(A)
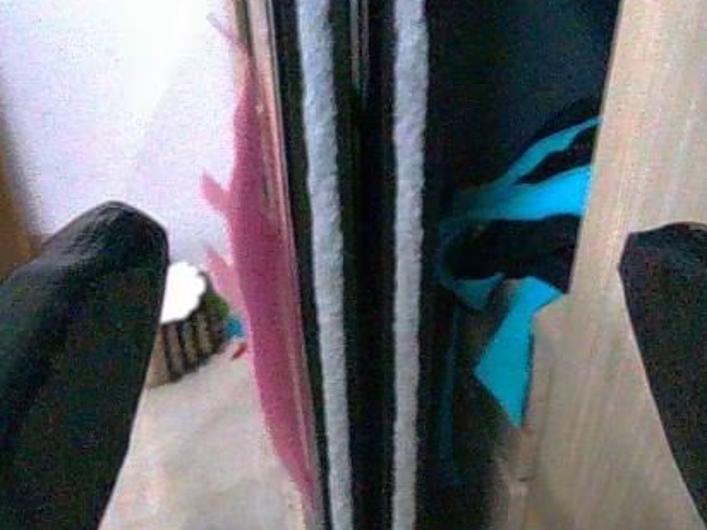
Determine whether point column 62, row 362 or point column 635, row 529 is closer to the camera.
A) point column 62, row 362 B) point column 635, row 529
A)
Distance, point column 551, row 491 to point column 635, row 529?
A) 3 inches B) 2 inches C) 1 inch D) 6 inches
A)
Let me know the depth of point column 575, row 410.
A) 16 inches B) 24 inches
A)
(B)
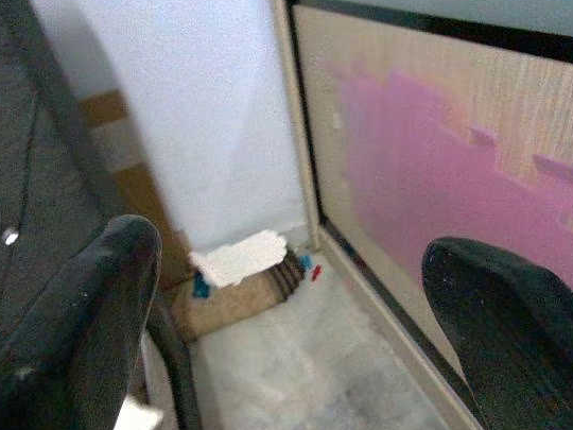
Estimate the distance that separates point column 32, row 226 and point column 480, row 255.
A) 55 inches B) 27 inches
B)
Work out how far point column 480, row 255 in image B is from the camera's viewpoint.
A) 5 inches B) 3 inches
B)
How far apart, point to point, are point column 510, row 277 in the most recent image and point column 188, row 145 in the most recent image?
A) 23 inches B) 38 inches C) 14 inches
B)
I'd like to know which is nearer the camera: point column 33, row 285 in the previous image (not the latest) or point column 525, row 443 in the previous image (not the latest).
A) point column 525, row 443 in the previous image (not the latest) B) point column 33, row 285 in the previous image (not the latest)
B)
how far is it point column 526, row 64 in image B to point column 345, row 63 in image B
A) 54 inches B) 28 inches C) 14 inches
C)
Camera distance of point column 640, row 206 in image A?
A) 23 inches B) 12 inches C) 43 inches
B)
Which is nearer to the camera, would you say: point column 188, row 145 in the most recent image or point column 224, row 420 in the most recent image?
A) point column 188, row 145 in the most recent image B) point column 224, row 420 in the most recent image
B)
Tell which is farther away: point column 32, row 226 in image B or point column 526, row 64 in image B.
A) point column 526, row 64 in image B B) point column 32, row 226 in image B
B)
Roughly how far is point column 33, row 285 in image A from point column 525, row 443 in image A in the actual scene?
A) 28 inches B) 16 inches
B)
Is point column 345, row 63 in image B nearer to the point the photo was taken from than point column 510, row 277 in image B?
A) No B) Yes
A)
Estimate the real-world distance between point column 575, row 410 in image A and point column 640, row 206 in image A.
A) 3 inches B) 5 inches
B)
